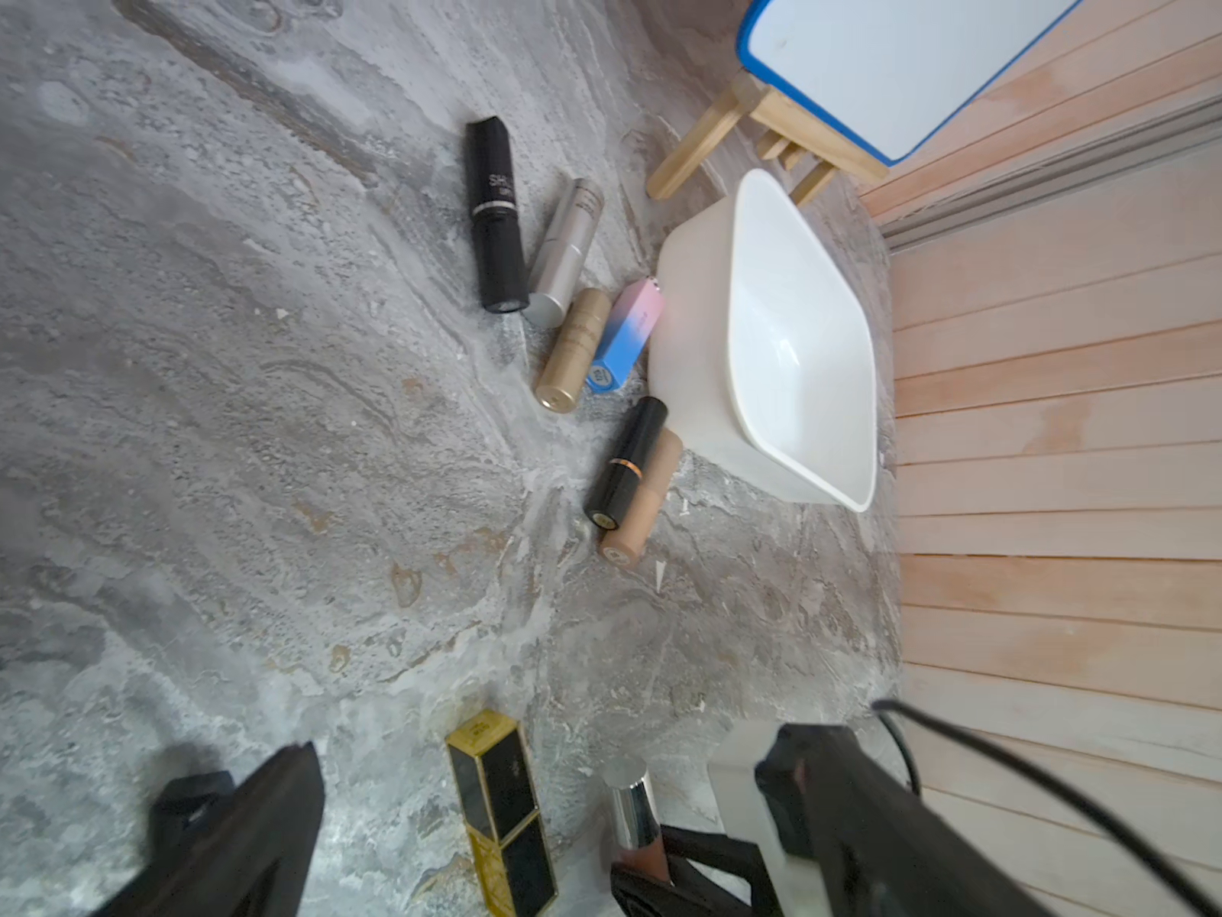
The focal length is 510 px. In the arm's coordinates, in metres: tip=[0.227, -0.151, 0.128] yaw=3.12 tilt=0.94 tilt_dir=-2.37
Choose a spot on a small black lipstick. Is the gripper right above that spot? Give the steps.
Small black lipstick: at (490, 154)
Going straight down, the gripper lands at: (330, 664)
Offset right in the picture ≈ 0.048 m
Offset up in the picture ≈ 0.194 m
Picture right, in the arm's axes = (cos(yaw), sin(yaw)) = (cos(3.12), sin(3.12)) = (-1.000, 0.022)
Picture up, in the arm's axes = (-sin(yaw), cos(yaw)) = (-0.022, -1.000)
Move = offset right × picture right + offset up × picture up = 0.048 × (-1.000, 0.022) + 0.194 × (-0.022, -1.000) = (-0.052, -0.193) m
Target = tip + move = (0.227, -0.151) + (-0.052, -0.193) = (0.175, -0.344) m
Length of the move = √((-0.052)² + (-0.193)²) = 0.200 m
Lined up (within 0.02 m)? 0.200 ≥ 0.02, so no
